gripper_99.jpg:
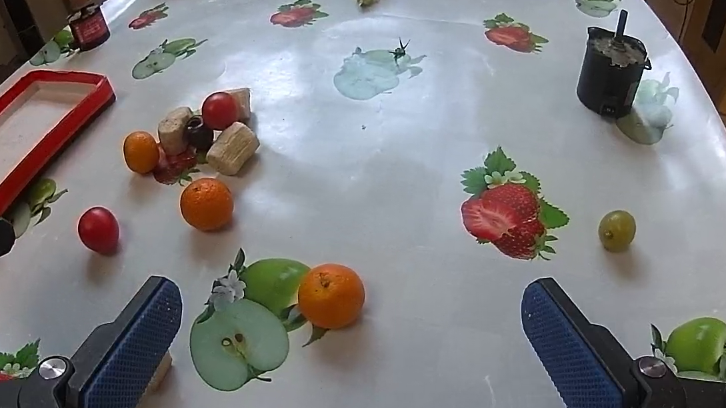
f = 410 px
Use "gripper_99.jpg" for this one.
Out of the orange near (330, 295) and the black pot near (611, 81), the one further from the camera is the black pot.
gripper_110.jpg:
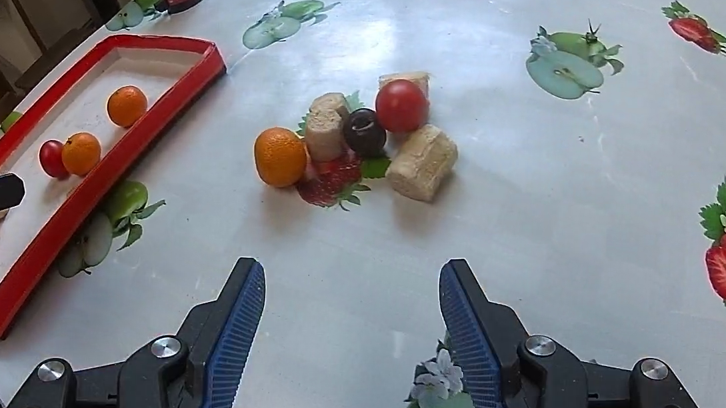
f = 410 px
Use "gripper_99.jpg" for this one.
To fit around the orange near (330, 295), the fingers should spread 4 cm.
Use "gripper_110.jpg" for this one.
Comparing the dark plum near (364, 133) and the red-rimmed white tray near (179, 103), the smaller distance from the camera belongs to the dark plum.
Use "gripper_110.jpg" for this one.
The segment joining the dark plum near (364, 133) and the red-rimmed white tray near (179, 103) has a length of 16 cm.
